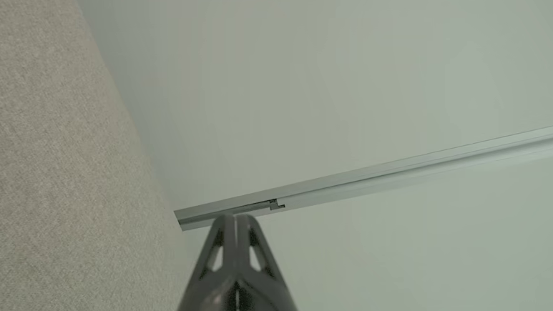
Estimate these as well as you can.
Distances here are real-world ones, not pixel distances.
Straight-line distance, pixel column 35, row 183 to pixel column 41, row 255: 4.6 cm.
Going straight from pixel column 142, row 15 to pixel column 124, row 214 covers 44.1 cm.
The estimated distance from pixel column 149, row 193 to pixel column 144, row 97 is 34.5 cm.
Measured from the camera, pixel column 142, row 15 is 61.8 cm away.
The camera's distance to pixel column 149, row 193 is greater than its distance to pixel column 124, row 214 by 8.3 cm.
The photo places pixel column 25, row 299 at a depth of 16.9 cm.
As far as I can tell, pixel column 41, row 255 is 19.0 cm from the camera.
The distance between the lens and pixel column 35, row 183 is 20.4 cm.
